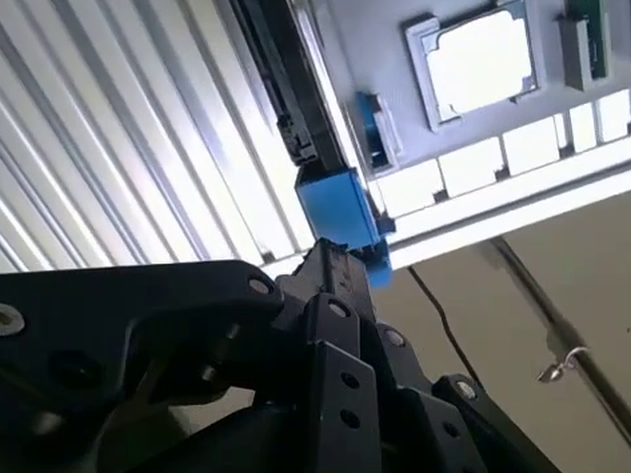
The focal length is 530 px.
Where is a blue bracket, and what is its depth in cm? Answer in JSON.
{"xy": [336, 203], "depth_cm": 16.6}
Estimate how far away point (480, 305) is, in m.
1.326
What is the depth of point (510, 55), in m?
0.270
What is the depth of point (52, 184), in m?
0.327
